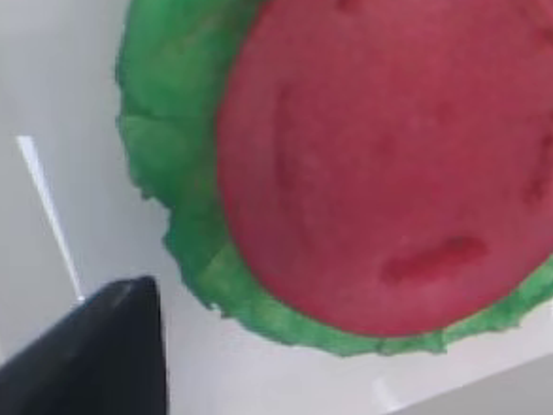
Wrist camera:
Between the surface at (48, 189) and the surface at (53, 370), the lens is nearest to the surface at (53, 370).
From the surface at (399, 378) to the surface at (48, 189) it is 3.8 inches.
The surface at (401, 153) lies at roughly 6.8 inches from the camera.
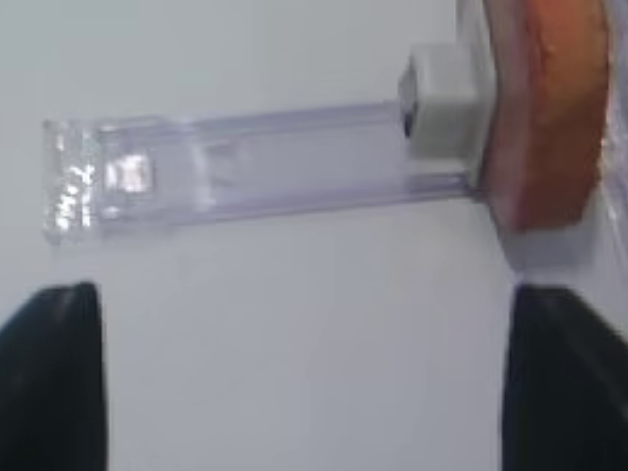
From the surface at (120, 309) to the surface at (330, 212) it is 2.6 inches.
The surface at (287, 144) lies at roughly 14.2 inches from the camera.
